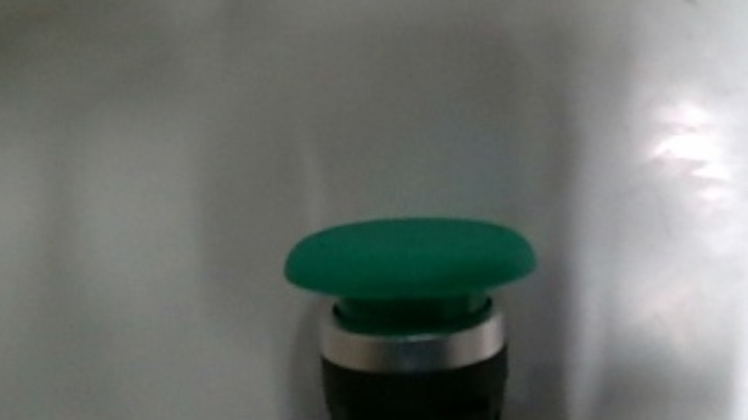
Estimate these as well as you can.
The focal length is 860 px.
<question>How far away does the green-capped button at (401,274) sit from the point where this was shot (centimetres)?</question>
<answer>Close to 13.9cm.</answer>
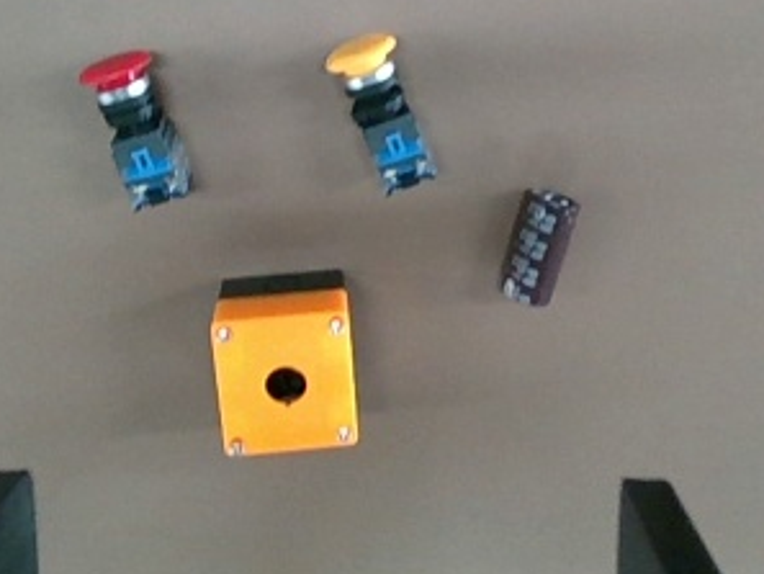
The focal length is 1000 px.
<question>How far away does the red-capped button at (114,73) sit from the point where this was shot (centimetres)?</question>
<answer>Close to 50.7cm.</answer>
